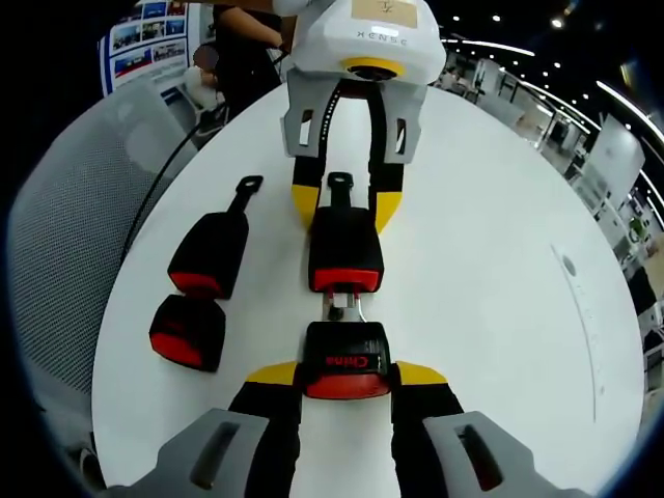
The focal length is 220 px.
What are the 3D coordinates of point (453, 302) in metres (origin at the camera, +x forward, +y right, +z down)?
(0.166, 0.097, 0.037)

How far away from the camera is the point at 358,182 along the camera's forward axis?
0.251m

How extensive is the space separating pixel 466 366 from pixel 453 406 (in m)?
0.096

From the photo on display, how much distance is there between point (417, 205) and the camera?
0.234 meters

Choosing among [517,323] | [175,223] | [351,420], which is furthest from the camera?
[175,223]

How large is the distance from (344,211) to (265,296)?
9.3cm

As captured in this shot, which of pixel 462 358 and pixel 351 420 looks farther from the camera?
pixel 462 358

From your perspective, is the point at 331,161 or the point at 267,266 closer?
the point at 267,266

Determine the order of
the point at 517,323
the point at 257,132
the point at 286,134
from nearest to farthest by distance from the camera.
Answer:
the point at 286,134 → the point at 517,323 → the point at 257,132

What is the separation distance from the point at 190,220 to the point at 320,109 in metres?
0.179

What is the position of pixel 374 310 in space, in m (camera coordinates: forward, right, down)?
(0.159, 0.026, 0.038)

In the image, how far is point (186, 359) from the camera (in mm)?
105

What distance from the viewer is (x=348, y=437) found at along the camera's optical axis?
105mm

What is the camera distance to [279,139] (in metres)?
0.315

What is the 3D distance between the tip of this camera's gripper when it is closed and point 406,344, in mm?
48

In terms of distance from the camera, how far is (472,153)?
365 mm

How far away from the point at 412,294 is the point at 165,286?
216 mm

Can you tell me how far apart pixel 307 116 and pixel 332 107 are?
1.9cm

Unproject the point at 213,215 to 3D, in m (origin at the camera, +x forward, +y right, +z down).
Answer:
(0.172, -0.112, -0.039)

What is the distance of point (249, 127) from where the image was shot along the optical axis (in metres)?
0.356

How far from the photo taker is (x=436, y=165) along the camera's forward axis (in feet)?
0.988

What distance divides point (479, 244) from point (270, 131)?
0.377 meters

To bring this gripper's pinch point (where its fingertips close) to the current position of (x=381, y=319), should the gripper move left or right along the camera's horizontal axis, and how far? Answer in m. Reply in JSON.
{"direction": "right", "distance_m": 0.027}

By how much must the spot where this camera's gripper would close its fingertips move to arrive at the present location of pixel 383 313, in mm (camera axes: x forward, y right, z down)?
(32, 29, -21)

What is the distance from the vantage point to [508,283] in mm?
181

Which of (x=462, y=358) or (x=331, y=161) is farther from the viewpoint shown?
(x=331, y=161)

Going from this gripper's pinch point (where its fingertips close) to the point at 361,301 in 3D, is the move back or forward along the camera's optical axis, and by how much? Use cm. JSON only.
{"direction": "forward", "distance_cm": 3.7}
